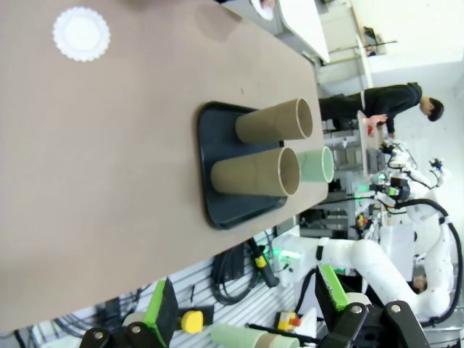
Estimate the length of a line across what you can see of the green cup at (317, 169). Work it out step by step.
Physical span ≈ 7.6 cm
Endpoints: (314, 150), (319, 181)
Span in pixels = √((319 − 314)² + (181 − 150)²) = 31 px
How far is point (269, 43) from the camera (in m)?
0.761
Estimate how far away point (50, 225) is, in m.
0.278
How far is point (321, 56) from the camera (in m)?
1.257
